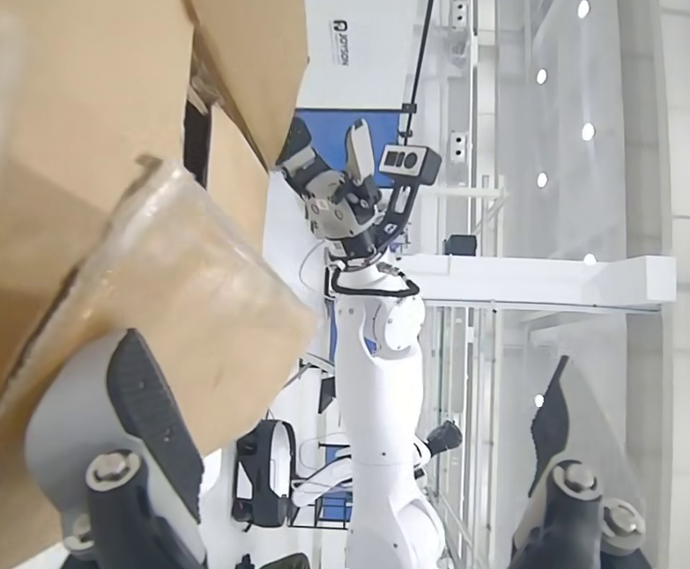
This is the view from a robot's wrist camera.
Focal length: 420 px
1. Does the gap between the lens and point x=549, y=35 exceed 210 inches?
Yes
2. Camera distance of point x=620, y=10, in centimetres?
760 centimetres
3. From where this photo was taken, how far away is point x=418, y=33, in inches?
108 inches
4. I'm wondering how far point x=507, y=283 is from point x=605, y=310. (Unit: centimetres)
179 centimetres
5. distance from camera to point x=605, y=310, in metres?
7.02 metres
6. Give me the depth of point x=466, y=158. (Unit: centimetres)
802 centimetres
